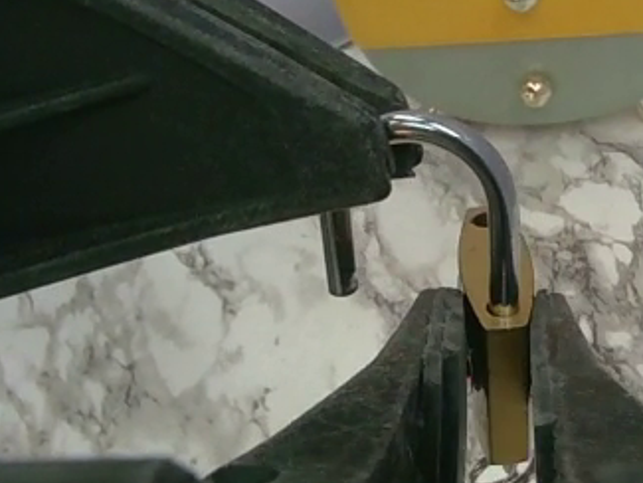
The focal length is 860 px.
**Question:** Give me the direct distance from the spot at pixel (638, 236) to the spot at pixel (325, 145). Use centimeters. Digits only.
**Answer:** 43.3

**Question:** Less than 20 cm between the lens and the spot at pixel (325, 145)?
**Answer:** Yep.

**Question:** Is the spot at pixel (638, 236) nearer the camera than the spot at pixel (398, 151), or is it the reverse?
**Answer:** spot at pixel (398, 151)

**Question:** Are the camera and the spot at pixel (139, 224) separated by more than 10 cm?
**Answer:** Yep.

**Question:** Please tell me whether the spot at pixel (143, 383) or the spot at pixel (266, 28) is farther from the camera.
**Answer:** spot at pixel (143, 383)

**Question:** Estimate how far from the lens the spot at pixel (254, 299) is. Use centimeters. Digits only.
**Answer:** 56.9

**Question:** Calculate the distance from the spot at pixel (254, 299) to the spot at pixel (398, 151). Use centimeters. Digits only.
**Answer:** 44.8

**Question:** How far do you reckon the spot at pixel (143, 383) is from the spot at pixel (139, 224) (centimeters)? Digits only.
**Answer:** 43.2

